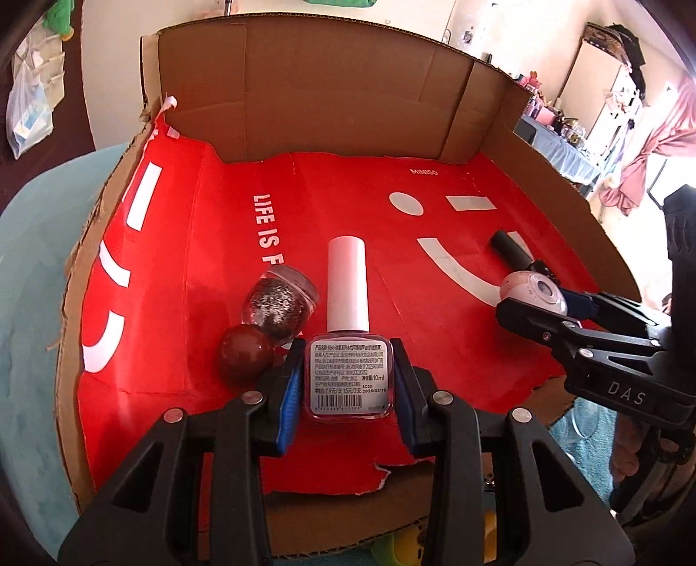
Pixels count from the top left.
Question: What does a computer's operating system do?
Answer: It manages the computer's hardware and lets other programs run on it.

Question: distance camera the spot located at (348,348)
Answer: about 3.7 inches

Question: Figure out whether the dark red round cap located at (245,354) or the red-lined cardboard box located at (244,270) is nearer the camera.
Answer: the dark red round cap

Question: Depth reading at the spot at (471,283)?
Answer: about 7.0 inches

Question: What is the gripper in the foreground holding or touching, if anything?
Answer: The gripper in the foreground is holding a small bottle with a white cap and a printed label on it.

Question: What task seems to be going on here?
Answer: Small bottles and other little items seem to be getting picked up from or placed into a cardboard box with grippers.

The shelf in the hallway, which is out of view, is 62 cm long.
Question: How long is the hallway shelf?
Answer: The hallway shelf is 62 cm long.

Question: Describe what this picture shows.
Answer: Black gripper jaws hold a small white-capped bottle over a cardboard box lined in red, with a few small items inside, while a second gripper on the right holds a pale pink round object.

